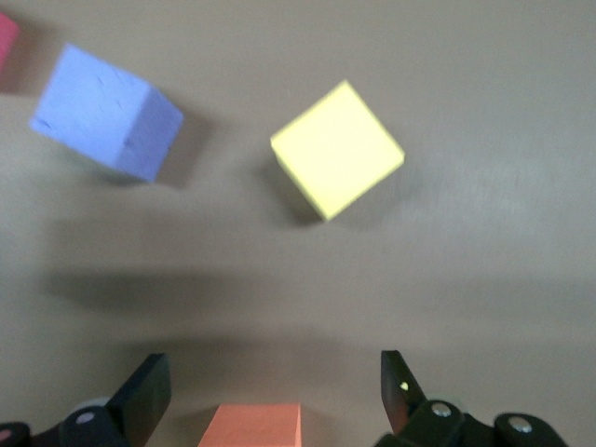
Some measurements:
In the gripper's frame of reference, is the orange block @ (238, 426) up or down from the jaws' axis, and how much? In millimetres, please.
You'd move 84 millimetres down.
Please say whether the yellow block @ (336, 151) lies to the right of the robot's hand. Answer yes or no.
yes
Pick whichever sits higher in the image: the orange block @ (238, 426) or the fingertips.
The fingertips are higher in the image.
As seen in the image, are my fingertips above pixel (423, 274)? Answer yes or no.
No.
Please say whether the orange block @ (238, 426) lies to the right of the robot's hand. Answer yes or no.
no
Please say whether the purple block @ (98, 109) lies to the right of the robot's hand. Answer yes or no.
no
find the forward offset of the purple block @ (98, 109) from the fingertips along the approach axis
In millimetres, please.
About 77 millimetres.
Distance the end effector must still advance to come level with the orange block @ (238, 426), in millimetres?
69 millimetres or so.
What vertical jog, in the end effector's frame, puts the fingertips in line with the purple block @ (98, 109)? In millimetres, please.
Move 125 millimetres up.
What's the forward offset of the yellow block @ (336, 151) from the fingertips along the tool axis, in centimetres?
6.6 centimetres more.
